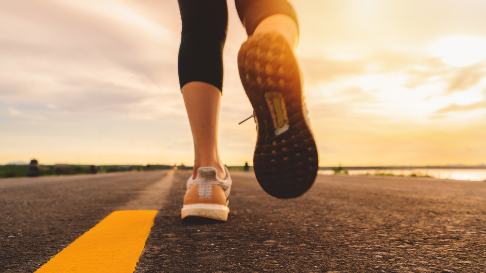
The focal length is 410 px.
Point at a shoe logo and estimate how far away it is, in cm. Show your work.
Position in the image: (277, 111)
Endpoints: (272, 91), (283, 132)
Span in the image = sqrt((283 - 272)^2 + (132 - 91)^2) = 42 px
True span ≈ 6.2 cm
Distance from the camera = focal length * true span / span in the image = 410 * 6.2 / 42 = 60.5 cm
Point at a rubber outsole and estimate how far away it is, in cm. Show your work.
Position in the image: (278, 116)
Endpoints: (262, 34), (293, 196)
Span in the image = sqrt((293 - 262)^2 + (196 - 34)^2) = 165 px
True span ≈ 24.2 cm
Distance from the camera = focal length * true span / span in the image = 410 * 24.2 / 165 = 60.1 cm
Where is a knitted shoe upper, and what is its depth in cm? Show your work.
Position in the image: (209, 181)
Endpoints: (187, 181), (231, 182)
Span in the image = sqrt((231 - 187)^2 + (182 - 181)^2) = 44 px
True span ≈ 8.3 cm
Distance from the camera = focal length * true span / span in the image = 410 * 8.3 / 44 = 77.3 cm
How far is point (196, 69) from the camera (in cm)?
77.1
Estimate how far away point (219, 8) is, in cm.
82.1
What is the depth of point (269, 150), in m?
0.607
